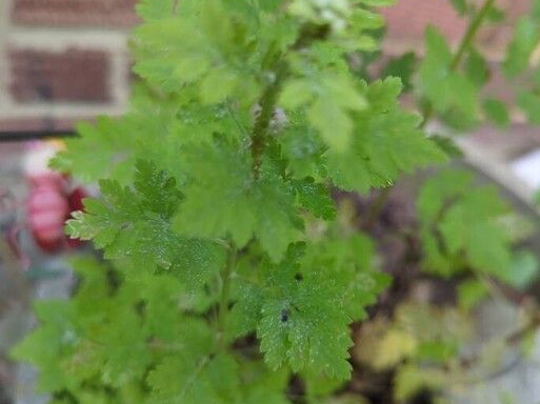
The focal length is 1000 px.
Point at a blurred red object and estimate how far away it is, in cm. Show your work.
Position in the image: (50, 200)
Edge pixels: (42, 144), (57, 250)
Size in pixels = √((57 − 42)² + (250 − 144)²) = 107 px
Actual size ≈ 12.5 cm
Distance from the camera = focal length × actual size ÷ size in pixels = 1000 × 12.5 ÷ 107 = 116.8 cm
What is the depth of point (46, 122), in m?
1.349
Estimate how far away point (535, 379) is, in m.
1.366
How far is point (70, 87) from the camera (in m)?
1.332
